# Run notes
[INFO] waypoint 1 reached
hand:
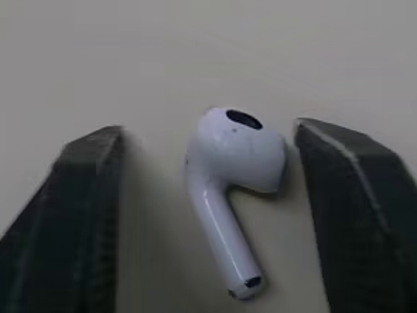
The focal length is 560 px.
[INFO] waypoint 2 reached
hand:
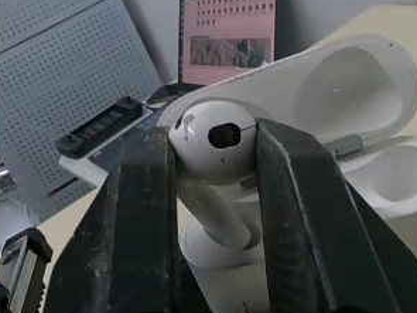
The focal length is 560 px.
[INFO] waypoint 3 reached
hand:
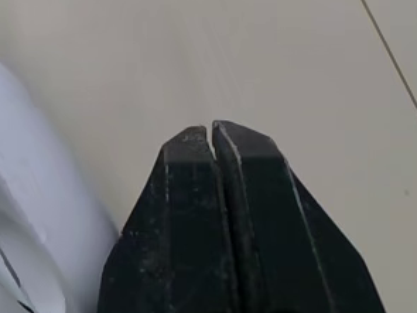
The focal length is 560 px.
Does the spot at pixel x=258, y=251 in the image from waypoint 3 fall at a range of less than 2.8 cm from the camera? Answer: No.
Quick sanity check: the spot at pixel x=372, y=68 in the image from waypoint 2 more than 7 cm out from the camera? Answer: Yes.
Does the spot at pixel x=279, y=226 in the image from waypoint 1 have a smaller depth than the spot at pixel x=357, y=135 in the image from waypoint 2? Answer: Yes.
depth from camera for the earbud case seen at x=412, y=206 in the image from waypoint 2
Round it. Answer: Approximately 10 cm.
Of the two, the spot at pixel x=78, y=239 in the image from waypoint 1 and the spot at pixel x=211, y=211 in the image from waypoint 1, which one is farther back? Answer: The spot at pixel x=211, y=211 in the image from waypoint 1.
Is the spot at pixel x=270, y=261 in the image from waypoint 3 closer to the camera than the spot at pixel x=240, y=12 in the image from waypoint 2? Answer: Yes.
